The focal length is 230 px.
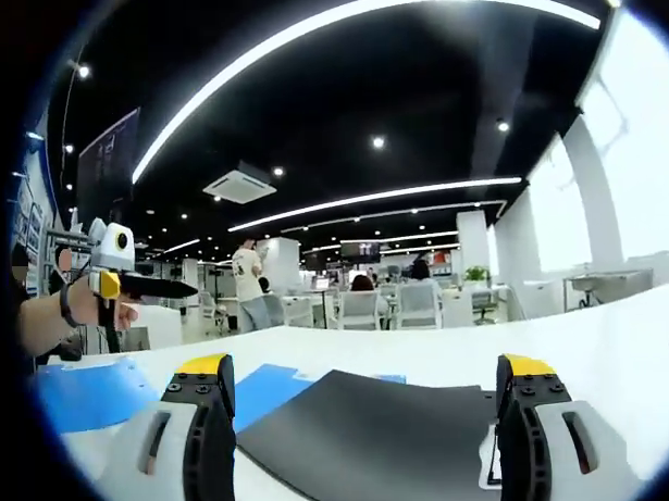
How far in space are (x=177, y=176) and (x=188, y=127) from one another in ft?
4.364

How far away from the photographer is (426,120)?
8.047ft

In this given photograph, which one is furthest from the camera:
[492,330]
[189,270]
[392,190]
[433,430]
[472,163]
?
[189,270]

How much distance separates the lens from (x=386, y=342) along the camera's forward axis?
2.391 ft

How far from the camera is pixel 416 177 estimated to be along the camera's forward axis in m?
3.940

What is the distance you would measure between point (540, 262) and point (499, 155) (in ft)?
7.006

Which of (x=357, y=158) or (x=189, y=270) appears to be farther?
(x=189, y=270)

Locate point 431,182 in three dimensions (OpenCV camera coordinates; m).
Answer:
(1.857, -1.358, 4.083)

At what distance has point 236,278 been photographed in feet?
8.666

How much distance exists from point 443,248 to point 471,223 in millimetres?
1094

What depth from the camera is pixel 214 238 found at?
5680mm

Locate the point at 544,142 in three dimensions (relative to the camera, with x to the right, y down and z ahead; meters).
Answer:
(3.203, -1.770, 2.179)

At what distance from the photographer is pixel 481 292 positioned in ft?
8.924

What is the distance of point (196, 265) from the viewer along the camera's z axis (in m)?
5.578

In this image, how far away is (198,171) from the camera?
3.194m

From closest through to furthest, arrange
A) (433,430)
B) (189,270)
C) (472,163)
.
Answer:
(433,430)
(472,163)
(189,270)

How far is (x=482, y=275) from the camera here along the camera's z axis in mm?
3023

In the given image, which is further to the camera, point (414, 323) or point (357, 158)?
point (357, 158)

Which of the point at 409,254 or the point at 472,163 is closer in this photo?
the point at 472,163

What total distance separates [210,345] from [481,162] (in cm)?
435.0

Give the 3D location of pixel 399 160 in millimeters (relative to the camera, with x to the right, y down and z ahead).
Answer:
(1018, -1466, 3412)

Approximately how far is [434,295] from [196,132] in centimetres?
358.9

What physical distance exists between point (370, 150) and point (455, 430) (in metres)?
3.476
